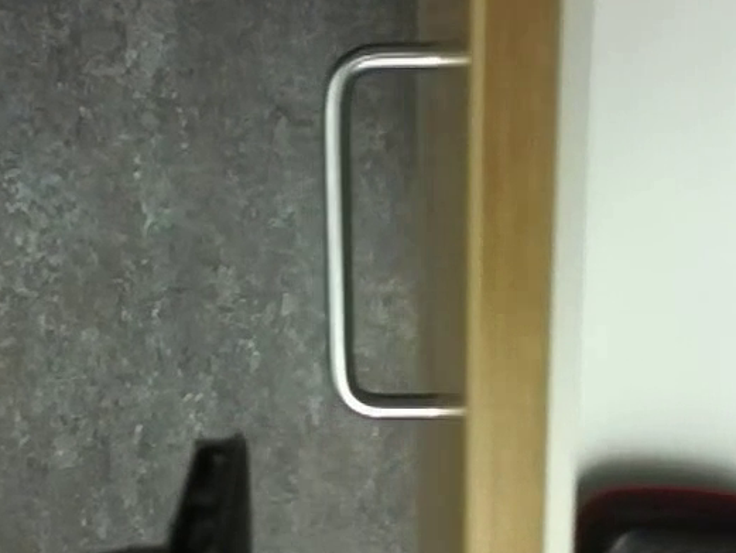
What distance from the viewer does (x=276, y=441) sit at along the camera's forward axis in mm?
1103

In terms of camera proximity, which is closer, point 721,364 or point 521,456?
point 521,456

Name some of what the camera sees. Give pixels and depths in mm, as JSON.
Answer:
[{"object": "handle", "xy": [339, 234], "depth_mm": 306}]

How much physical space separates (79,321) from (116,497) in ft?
0.658

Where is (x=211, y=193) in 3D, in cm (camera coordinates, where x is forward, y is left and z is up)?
(104.9, 15.9, 8.4)

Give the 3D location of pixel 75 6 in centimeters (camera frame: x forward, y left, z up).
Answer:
(101.0, 28.3, 26.0)

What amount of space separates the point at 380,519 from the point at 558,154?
938mm

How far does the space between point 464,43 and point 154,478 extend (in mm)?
952

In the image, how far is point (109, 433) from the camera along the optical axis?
1.099 metres

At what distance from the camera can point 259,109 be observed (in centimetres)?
103.2

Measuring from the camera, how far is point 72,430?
1098 millimetres

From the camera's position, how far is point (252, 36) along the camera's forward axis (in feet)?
3.340

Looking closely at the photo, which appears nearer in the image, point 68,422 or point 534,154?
point 534,154

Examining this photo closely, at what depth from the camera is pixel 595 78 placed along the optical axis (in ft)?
1.088

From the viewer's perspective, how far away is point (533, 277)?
0.763 ft

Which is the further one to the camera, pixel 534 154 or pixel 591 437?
pixel 591 437

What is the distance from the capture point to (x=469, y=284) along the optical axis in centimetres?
23.5

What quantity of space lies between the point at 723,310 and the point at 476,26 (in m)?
0.173
